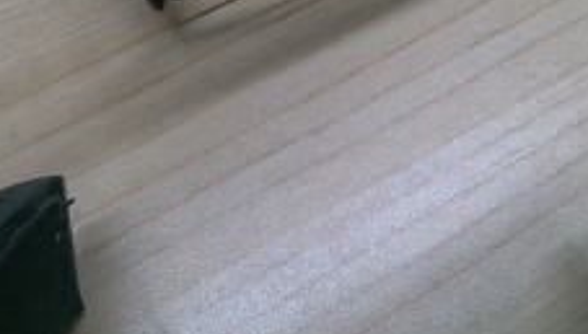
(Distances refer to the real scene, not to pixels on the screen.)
Pixel (192, 229) and pixel (133, 154): distance?

Roughly 0.020 meters

what is distance of pixel (560, 102) to the camera

Roughly 0.117 meters

Checking: how far is pixel (563, 120) from my camera right now?

Roughly 0.116 meters

I'd like to know the distance between pixel (496, 81) and pixel (560, 102).

Roughly 0.014 meters

How much distance separates the camera from pixel (63, 148)?

Roughly 0.111 meters

